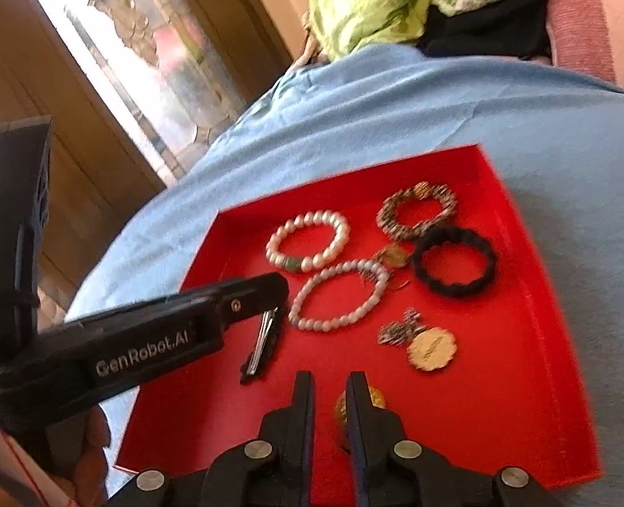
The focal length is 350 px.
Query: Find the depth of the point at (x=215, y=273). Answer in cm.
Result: About 29.2 cm.
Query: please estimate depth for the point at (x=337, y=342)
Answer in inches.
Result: About 7.8 in.
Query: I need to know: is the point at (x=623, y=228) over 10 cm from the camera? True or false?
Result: True.
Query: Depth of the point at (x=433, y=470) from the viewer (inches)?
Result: About 2.5 in.
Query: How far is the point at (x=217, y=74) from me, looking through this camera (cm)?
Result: About 94.1 cm.
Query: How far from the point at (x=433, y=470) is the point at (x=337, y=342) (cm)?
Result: About 13.5 cm.
